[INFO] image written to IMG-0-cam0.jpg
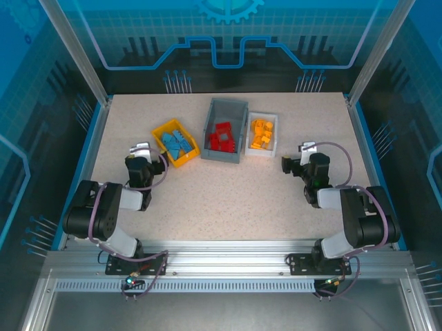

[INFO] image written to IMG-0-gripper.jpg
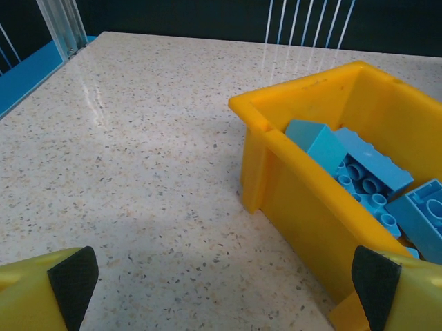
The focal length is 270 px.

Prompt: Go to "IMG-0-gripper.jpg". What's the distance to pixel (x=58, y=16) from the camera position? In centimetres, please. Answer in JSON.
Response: {"value_cm": 40.1}

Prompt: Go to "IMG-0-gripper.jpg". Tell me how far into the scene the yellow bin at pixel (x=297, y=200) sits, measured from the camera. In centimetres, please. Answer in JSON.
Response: {"value_cm": 15.0}

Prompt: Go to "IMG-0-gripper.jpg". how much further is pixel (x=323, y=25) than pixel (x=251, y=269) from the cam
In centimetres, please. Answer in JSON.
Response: {"value_cm": 22.1}

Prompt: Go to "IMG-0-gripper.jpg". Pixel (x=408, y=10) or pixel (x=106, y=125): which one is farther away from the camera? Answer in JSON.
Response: {"value": "pixel (x=408, y=10)"}

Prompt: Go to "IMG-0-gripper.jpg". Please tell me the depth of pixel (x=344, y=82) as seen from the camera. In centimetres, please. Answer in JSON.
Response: {"value_cm": 19.7}

